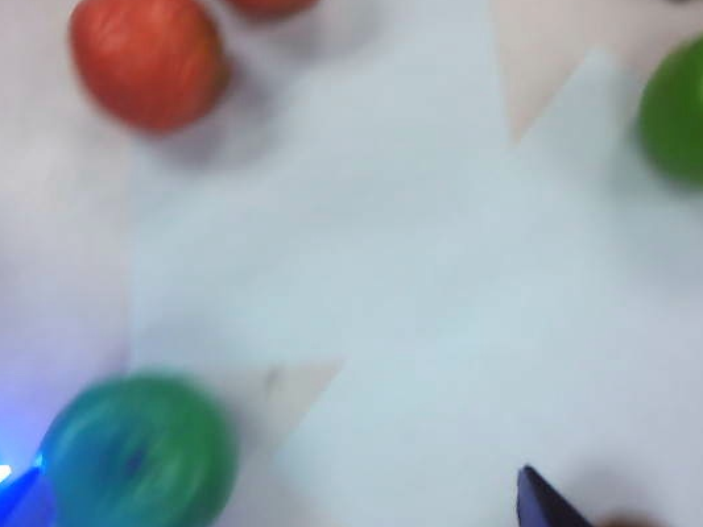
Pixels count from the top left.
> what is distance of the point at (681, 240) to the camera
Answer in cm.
Around 32.3 centimeters.
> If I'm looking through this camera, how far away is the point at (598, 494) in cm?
Around 29.6 centimeters.
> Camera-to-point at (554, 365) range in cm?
Around 30.8 centimeters.
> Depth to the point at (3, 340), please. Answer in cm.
Around 30.5 centimeters.
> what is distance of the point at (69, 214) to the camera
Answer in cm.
Around 31.9 centimeters.
